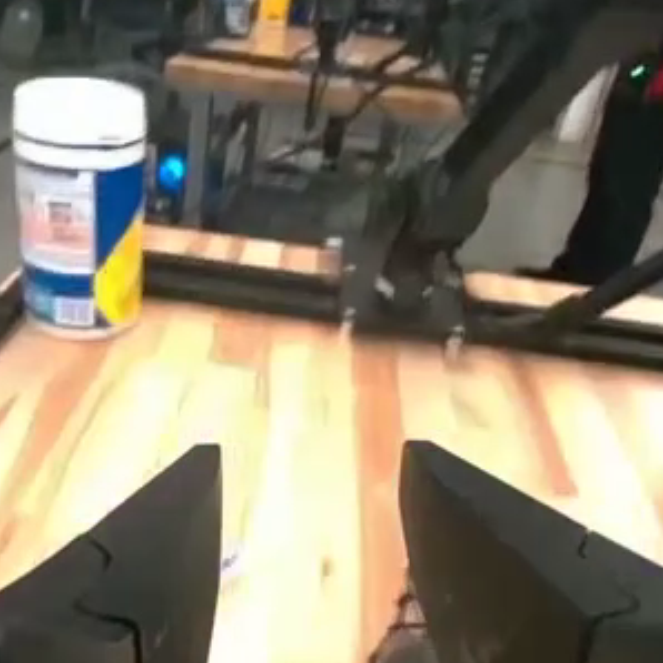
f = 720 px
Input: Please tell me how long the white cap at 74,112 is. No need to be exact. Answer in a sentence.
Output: It's about 105 mm long.
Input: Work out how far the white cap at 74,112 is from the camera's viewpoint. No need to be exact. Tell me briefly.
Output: Roughly 571 mm.
